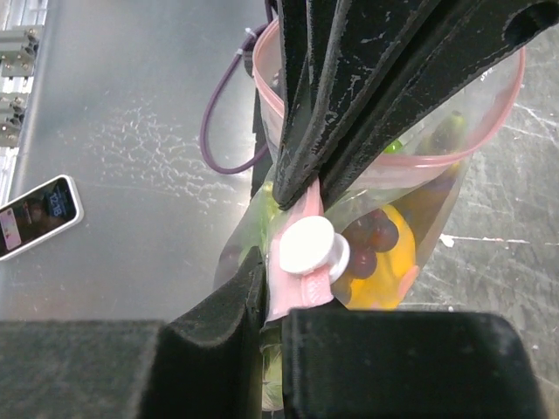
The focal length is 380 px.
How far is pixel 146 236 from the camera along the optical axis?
528 millimetres

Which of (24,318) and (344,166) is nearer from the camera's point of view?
(344,166)

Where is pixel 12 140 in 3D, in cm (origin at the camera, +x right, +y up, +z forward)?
(-42.1, 10.8, 61.1)

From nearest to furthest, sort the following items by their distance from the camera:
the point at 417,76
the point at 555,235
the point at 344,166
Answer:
the point at 417,76
the point at 344,166
the point at 555,235

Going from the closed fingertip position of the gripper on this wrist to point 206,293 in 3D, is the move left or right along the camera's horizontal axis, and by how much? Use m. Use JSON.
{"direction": "left", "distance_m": 0.095}

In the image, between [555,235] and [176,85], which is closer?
[555,235]

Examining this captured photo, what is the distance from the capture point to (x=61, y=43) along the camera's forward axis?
2.037 ft

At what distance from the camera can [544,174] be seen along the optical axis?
1.408 ft

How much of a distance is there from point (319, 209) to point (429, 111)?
3.9cm

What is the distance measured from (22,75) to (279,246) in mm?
709

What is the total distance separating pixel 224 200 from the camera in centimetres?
51.0

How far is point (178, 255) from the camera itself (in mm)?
512

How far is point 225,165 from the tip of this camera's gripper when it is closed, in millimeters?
381

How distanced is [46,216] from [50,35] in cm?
30.7

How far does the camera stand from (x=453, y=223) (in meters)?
0.44

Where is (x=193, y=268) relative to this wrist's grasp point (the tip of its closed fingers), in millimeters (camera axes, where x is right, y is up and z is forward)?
(-114, -60, 355)

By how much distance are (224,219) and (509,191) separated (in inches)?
13.95

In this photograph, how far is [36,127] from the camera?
0.60 metres

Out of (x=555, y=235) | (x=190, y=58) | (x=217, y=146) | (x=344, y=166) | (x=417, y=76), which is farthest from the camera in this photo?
(x=190, y=58)

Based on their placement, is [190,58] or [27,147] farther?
[27,147]

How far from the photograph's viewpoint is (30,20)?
64.4 centimetres

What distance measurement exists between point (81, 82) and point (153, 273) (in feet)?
1.07

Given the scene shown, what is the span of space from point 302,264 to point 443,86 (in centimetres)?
5.3

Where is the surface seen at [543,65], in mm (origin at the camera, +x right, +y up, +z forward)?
(326, 179, 449)

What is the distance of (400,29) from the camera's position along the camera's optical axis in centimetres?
7.1

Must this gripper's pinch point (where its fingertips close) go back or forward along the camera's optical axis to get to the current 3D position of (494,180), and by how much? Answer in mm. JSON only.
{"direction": "forward", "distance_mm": 291}

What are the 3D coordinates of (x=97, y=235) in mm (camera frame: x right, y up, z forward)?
(-257, -36, 545)
